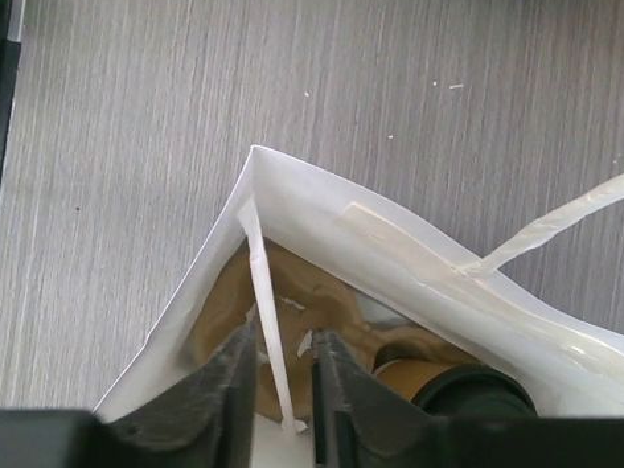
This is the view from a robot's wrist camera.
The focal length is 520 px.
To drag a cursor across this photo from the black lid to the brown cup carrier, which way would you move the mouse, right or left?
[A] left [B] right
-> A
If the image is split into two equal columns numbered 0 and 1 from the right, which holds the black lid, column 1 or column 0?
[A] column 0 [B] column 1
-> A
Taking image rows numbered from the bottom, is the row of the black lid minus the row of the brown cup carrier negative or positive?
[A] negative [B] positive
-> A
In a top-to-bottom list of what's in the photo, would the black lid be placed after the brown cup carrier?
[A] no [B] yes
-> B
